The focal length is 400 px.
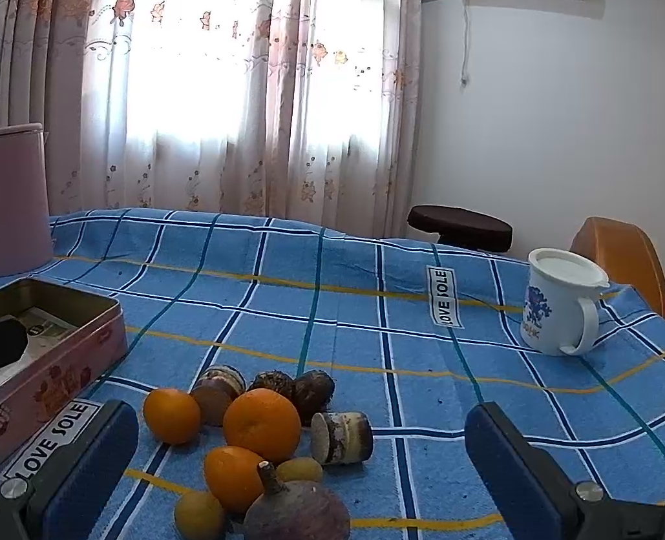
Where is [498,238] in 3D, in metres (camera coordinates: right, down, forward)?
(0.884, -0.175, 1.977)

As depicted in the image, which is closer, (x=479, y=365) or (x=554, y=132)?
(x=479, y=365)

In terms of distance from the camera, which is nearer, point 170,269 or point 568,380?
point 568,380

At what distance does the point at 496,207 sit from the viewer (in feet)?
7.81

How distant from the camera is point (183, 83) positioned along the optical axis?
1209 mm

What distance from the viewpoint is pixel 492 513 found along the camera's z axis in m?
0.18

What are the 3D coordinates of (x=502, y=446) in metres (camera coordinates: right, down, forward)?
(0.043, 0.042, 0.085)

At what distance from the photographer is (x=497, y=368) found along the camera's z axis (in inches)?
13.69

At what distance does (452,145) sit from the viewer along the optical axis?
2.47 meters

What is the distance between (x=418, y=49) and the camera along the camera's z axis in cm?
222.6

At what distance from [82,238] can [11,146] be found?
0.19 metres

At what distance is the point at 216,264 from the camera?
1.641 ft

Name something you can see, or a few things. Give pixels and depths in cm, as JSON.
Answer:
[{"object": "purple mangosteen", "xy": [296, 533], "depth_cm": 13.6}, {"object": "white mug", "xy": [559, 302], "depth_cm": 36.5}]

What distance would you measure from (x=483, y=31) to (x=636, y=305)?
245.2 cm

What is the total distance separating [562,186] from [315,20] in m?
1.68

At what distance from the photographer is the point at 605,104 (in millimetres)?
1809

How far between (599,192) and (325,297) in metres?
2.27

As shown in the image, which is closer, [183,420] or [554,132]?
[183,420]
